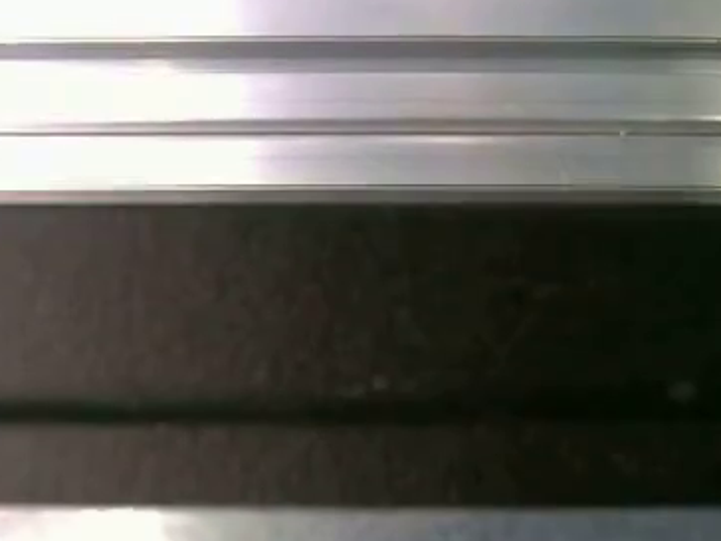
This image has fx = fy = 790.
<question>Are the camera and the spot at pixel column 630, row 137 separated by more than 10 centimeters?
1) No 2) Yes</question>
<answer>2</answer>
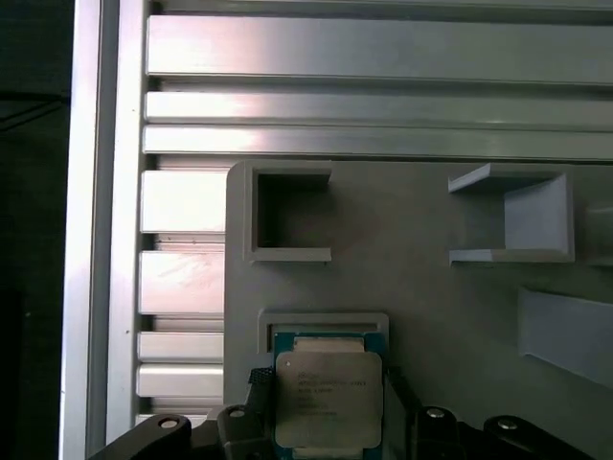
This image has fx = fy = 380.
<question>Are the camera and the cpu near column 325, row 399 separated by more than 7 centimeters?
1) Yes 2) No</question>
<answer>1</answer>
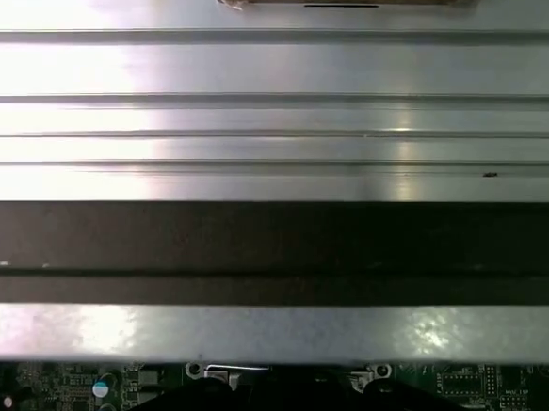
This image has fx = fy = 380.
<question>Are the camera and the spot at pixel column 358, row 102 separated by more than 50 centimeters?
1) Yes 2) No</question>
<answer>2</answer>
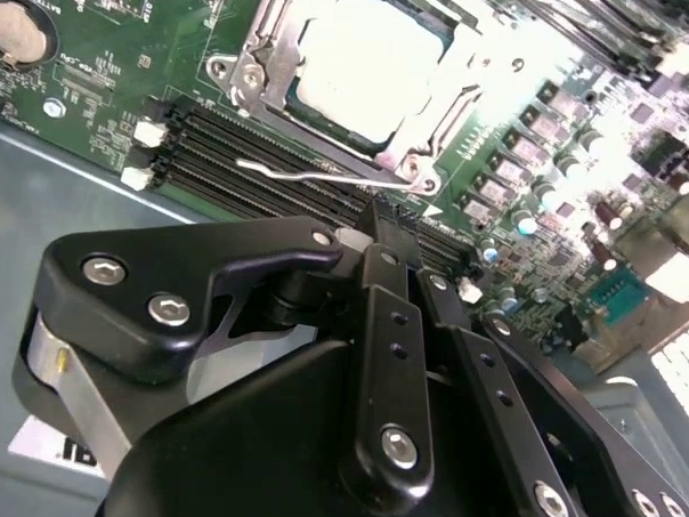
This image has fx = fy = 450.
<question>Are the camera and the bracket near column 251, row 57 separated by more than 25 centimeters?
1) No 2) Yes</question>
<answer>1</answer>
